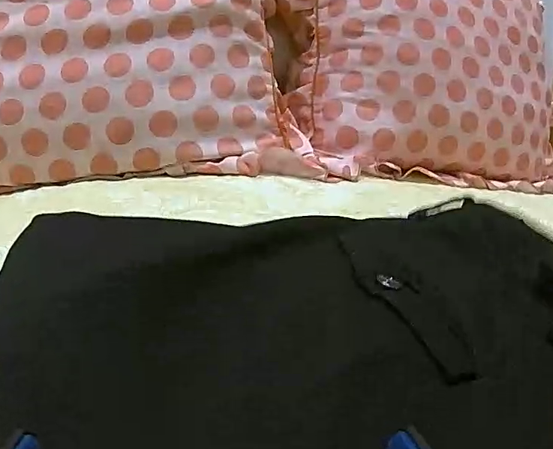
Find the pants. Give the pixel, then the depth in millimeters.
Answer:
(219, 363), 169 millimeters

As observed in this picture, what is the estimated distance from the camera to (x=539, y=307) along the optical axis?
215 millimetres

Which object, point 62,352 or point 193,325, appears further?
point 193,325

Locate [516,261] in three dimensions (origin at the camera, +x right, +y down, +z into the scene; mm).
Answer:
(137, 15, 237)

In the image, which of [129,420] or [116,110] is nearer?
[129,420]

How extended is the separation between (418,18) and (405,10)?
1.8 cm

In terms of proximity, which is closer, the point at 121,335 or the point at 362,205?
the point at 121,335

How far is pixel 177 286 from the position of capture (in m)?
0.205

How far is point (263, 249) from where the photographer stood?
24.0cm

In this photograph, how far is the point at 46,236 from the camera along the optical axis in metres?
0.238

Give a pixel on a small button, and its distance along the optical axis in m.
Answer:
(386, 282), 0.220 m

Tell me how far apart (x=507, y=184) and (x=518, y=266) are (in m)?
0.391

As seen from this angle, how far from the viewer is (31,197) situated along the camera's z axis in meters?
0.404

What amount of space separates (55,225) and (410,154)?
426 millimetres

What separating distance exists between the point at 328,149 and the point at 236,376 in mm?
426

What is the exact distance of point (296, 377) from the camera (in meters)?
0.165

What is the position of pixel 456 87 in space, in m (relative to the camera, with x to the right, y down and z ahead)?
(0.226, -0.178, 0.530)

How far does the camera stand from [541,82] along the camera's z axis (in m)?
0.580

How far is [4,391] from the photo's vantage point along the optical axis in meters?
0.136
